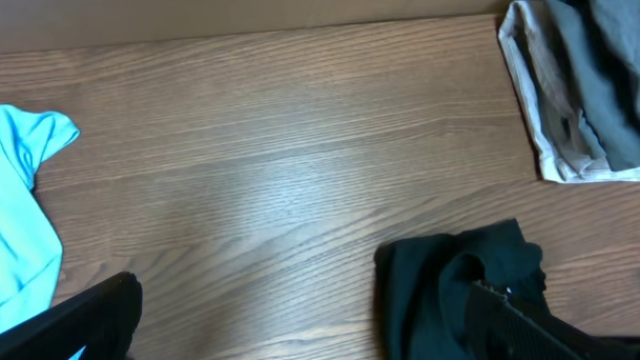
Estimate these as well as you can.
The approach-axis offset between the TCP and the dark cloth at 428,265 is 24.6 cm.
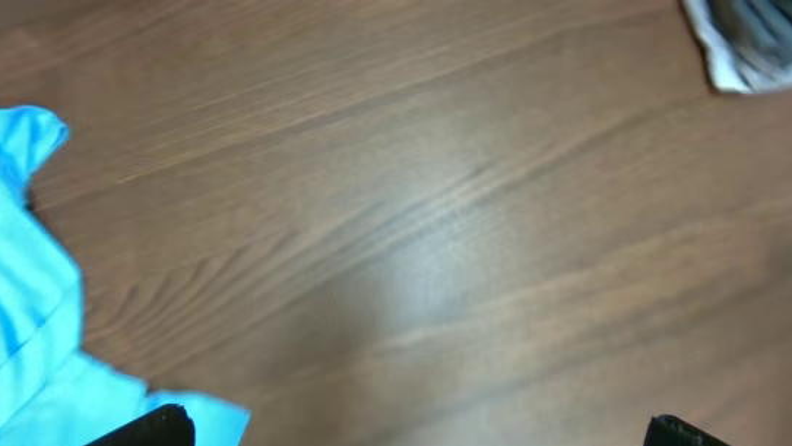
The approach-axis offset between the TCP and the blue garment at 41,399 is 22.3 cm.
